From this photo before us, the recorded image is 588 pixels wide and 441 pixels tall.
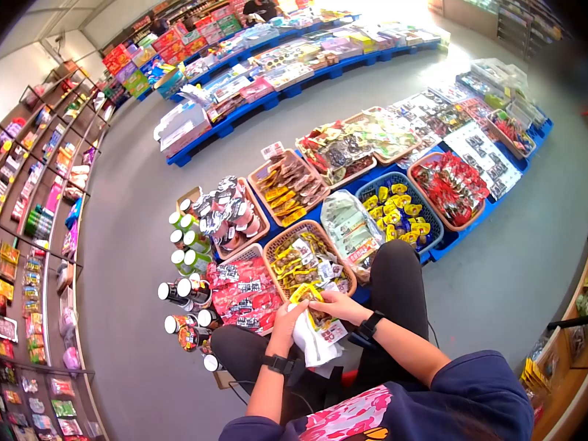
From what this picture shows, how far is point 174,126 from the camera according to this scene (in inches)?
57.07

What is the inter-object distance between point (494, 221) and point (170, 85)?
125.54 inches

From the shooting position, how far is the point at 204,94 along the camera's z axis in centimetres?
149.9

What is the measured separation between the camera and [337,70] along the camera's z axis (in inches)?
59.60

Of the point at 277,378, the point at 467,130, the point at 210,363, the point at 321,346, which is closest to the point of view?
the point at 277,378

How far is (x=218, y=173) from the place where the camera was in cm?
138.3

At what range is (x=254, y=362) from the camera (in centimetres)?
44.6

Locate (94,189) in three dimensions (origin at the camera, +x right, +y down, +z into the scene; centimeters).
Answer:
(-272.2, -49.6, 217.1)

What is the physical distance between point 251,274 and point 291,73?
1412 mm

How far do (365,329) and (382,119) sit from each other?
37.91 inches

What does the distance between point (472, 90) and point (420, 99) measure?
0.560 meters

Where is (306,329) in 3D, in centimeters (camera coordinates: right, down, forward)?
(2.8, 22.7, 43.4)

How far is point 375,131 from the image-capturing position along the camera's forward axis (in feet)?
3.070

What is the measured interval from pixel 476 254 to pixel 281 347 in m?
0.979

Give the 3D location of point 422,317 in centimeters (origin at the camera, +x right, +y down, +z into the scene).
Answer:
(29.2, 21.3, 41.6)

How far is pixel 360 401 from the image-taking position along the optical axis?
0.277m

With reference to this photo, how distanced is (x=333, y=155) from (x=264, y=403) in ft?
2.903

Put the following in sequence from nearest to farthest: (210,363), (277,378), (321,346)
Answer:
1. (277,378)
2. (321,346)
3. (210,363)

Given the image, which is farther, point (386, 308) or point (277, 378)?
point (386, 308)

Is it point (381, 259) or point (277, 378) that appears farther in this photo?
point (381, 259)

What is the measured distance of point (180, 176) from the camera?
152.6 centimetres

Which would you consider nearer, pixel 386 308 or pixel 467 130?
pixel 386 308

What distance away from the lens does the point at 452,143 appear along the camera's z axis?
0.927 metres
